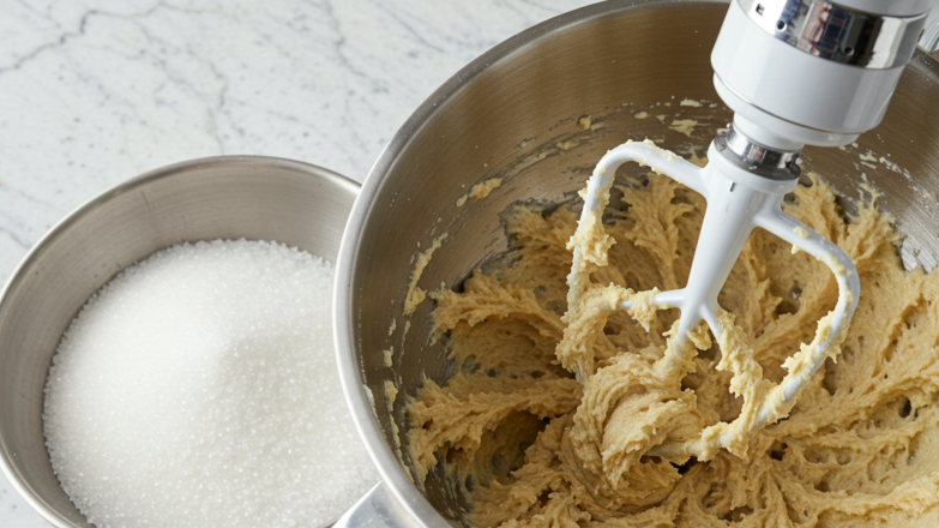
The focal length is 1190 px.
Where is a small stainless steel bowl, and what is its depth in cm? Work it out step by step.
Location: (101, 259)
Endpoints: (30, 503), (236, 156)
Apparent span = sqrt((236 - 30)^2 + (503 - 156)^2) = 404 px
True span ≈ 15.4 cm
Depth = focal length * true span / apparent span = 1190 * 15.4 / 404 = 45.4 cm
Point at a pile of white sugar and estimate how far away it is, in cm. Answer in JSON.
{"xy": [206, 402], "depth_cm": 42.5}
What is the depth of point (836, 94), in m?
0.28
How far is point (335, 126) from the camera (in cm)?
53.1
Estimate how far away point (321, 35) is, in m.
0.55
